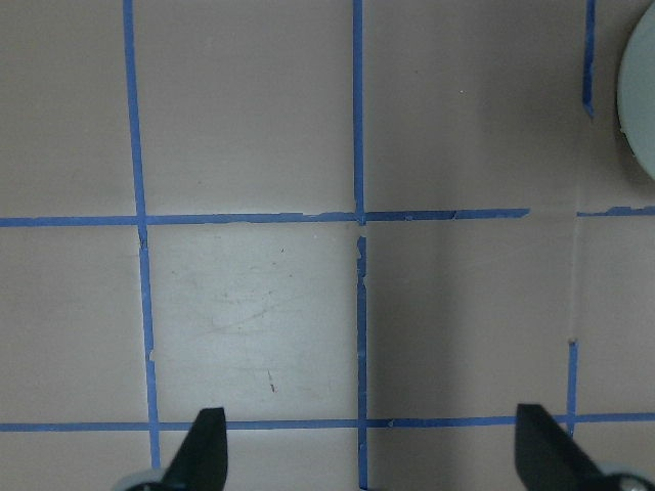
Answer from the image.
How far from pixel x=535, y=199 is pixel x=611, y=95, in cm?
13.3

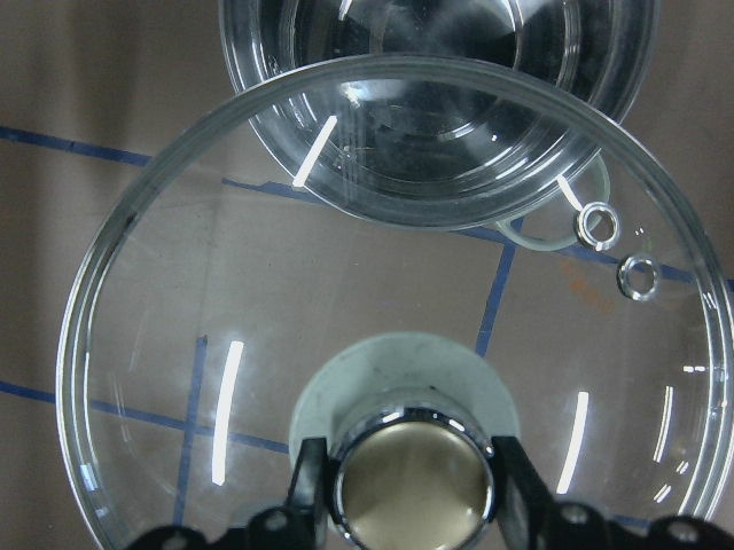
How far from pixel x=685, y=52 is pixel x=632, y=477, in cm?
36.4

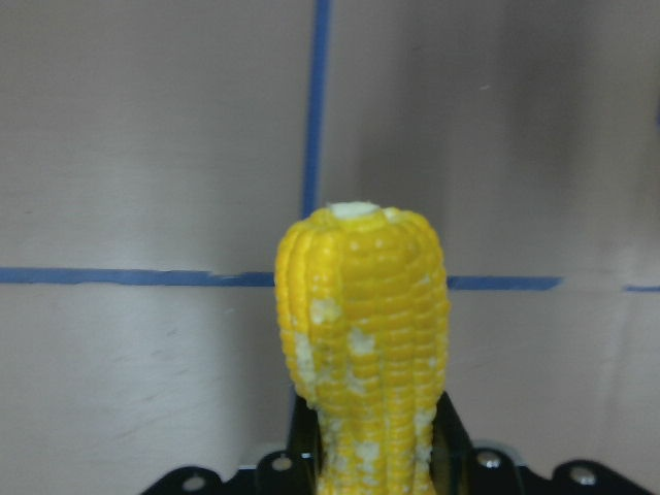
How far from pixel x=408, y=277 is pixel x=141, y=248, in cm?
22.9

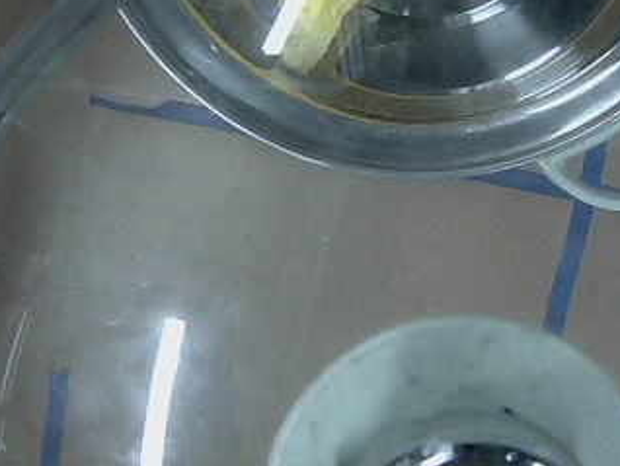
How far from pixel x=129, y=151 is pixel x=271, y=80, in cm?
15.3

